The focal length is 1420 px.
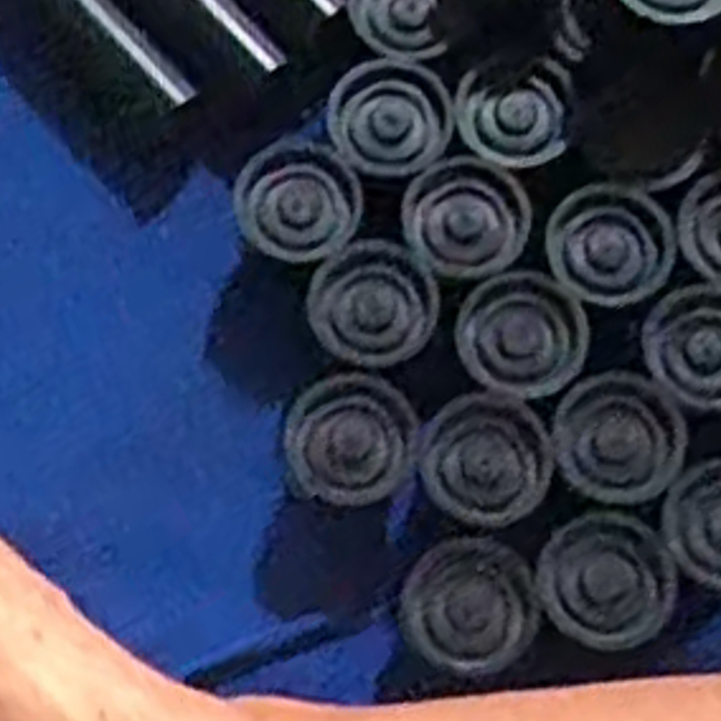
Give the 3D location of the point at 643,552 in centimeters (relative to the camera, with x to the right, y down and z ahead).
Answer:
(7.3, 5.0, 37.3)

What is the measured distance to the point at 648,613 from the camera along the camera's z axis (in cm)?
36.8

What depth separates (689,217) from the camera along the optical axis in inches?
15.57

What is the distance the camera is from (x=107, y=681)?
0.959 feet

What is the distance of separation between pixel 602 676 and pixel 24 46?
249mm

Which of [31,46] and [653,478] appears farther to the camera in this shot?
[31,46]

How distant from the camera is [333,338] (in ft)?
1.263

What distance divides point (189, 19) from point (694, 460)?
0.633 feet

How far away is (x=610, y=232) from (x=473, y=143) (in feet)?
0.147

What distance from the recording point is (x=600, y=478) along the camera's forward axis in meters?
0.378

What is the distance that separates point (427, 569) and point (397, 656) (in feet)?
0.079

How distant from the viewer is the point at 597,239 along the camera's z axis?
39.5 cm

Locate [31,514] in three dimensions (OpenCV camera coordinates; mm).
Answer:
(-95, 44, 407)

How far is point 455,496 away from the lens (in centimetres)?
37.4

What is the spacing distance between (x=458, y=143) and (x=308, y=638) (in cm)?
14.2

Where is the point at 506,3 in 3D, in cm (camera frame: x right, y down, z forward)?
(4.0, -9.8, 40.2)

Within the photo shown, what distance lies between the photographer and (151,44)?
42.1 cm

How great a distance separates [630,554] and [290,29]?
0.582ft

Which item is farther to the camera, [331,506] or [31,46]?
[31,46]

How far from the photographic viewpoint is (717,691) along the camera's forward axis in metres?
0.347

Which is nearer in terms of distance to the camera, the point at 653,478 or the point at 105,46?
the point at 653,478
